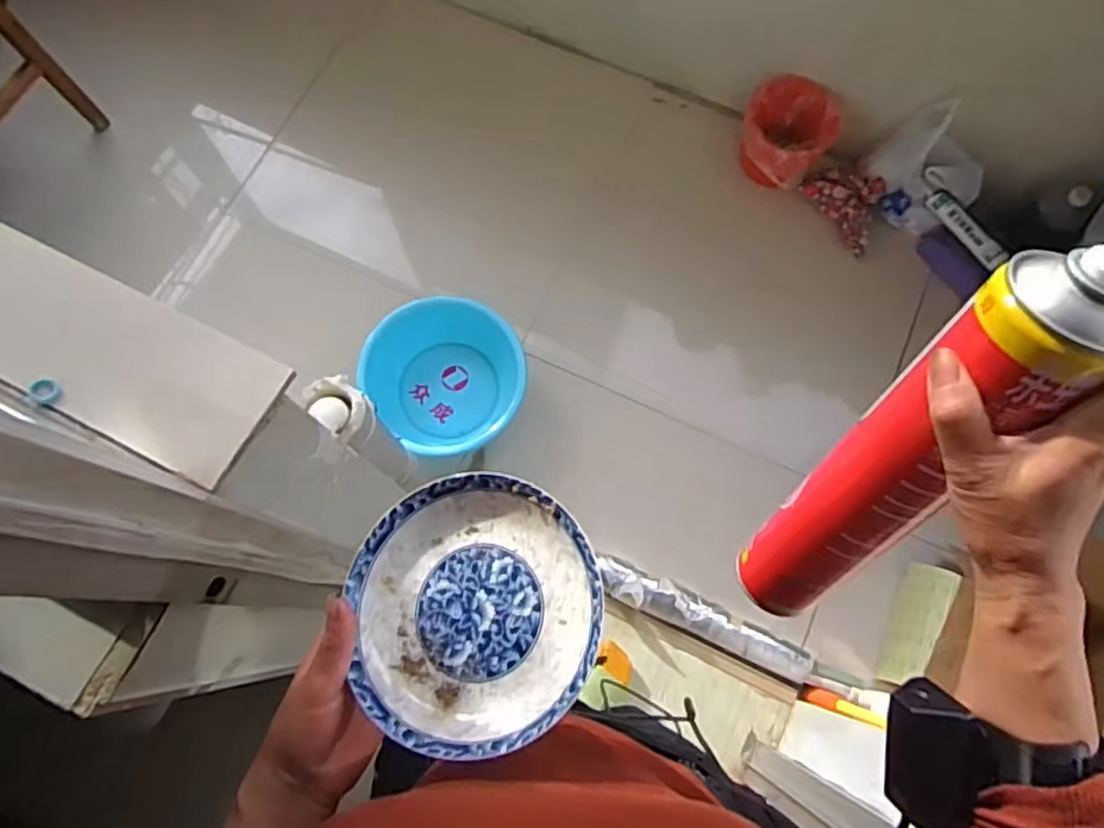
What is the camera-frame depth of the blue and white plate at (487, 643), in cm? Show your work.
Edge pixels: (473, 470), (473, 761)
Actual span parallel to the image plane ≈ 16.7 cm
Span in the image = 761 − 470 = 291 px
Focal length ≈ 690 px
Distance = focal length × actual span ÷ span in the image = 690 × 16.7 ÷ 291 = 39.6 cm
